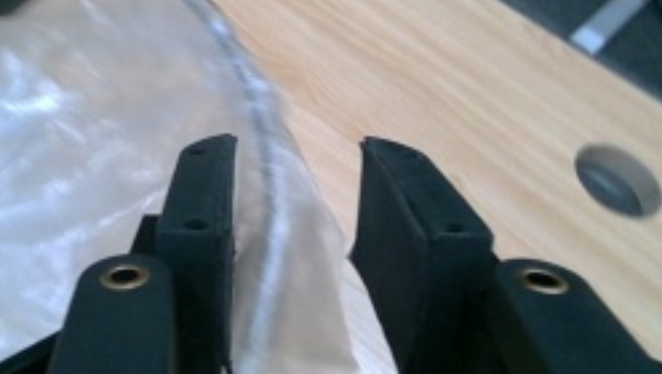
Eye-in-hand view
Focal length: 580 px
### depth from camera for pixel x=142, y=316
About 60 millimeters

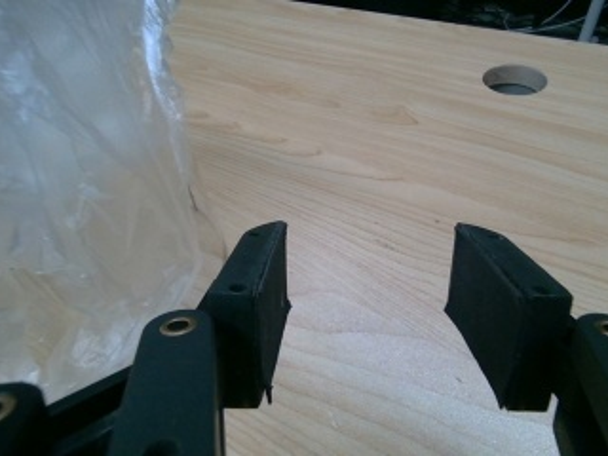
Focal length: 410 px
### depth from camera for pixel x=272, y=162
About 300 millimeters

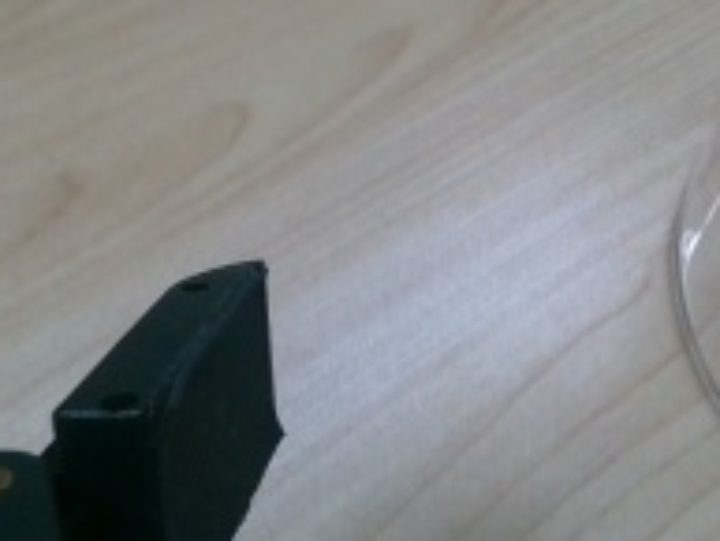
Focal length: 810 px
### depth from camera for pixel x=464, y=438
About 159 millimeters

